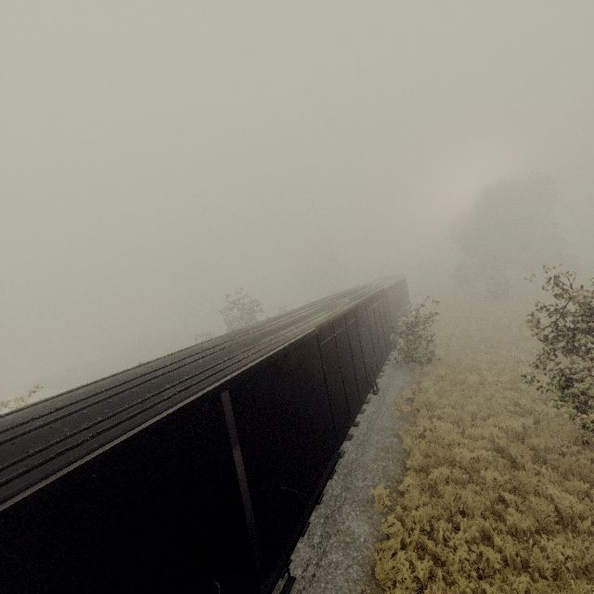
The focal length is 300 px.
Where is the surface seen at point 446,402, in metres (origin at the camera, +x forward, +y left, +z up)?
(13.10, -6.61, -4.65)

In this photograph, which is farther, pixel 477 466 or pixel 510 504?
pixel 477 466

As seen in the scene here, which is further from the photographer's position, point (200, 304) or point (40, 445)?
point (200, 304)

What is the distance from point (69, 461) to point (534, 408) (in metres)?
14.2

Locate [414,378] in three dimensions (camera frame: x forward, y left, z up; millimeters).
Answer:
(16297, -6442, -4456)

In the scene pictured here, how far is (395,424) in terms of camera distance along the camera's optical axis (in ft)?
38.7

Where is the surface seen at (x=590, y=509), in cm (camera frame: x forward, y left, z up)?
(707, -699, -505)

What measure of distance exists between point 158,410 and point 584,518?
32.3 ft

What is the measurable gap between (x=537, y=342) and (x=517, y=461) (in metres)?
12.3

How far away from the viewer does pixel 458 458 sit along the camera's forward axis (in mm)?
9328

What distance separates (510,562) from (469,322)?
74.5 ft

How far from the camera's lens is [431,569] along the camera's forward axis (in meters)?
6.56

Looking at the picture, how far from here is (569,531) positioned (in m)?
6.82

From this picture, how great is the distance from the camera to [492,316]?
26.8 meters

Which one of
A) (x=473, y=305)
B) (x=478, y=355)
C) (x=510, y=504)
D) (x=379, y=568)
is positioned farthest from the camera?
(x=473, y=305)

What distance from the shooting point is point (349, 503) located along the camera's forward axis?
816cm

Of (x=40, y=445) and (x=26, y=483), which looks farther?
(x=40, y=445)

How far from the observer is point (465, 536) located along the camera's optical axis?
6664mm

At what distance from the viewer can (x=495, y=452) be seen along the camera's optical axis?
948cm

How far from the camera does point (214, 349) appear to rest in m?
6.29

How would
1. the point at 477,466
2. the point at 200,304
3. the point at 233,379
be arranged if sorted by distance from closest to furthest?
1. the point at 233,379
2. the point at 477,466
3. the point at 200,304
